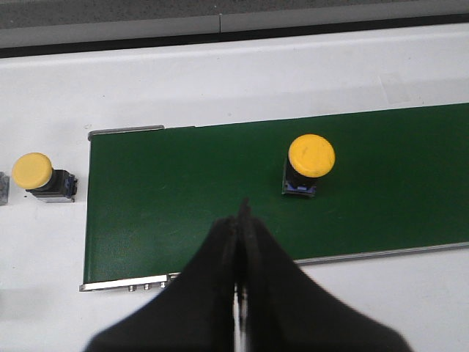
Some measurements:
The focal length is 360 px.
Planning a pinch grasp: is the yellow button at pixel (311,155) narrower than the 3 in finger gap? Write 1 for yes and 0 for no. 1
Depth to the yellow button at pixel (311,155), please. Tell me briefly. The yellow button at pixel (311,155) appears at a camera distance of 11.9 in.
